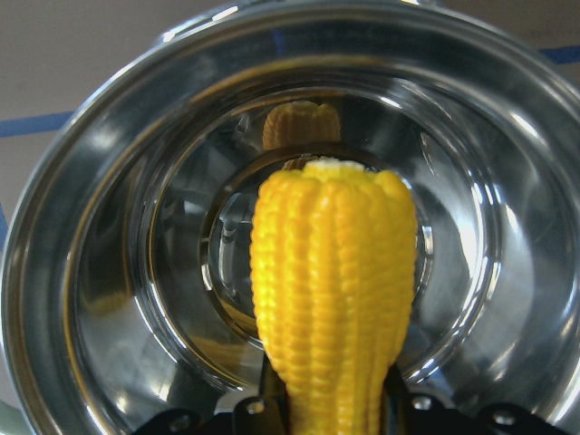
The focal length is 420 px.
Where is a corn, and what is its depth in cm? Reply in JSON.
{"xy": [333, 254], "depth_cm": 11.4}
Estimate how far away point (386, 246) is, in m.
0.12
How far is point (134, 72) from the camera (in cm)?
12.5
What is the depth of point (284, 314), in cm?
12.0
